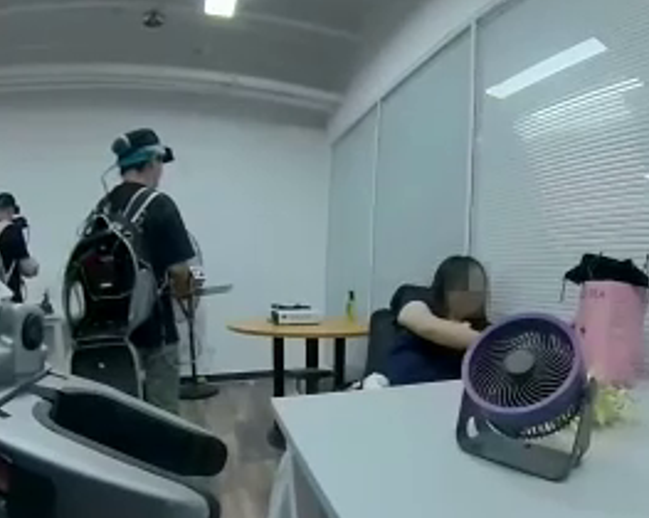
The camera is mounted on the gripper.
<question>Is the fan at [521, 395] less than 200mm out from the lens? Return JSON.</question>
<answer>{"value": false}</answer>
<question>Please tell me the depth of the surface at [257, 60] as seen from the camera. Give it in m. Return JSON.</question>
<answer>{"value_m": 3.820}</answer>
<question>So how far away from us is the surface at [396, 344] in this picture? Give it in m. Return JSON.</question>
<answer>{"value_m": 1.379}</answer>
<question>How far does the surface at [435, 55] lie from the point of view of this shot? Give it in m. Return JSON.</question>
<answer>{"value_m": 2.181}</answer>
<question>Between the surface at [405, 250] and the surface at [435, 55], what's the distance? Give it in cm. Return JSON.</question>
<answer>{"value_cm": 122.5}</answer>
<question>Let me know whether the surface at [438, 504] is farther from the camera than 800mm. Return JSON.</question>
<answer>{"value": false}</answer>
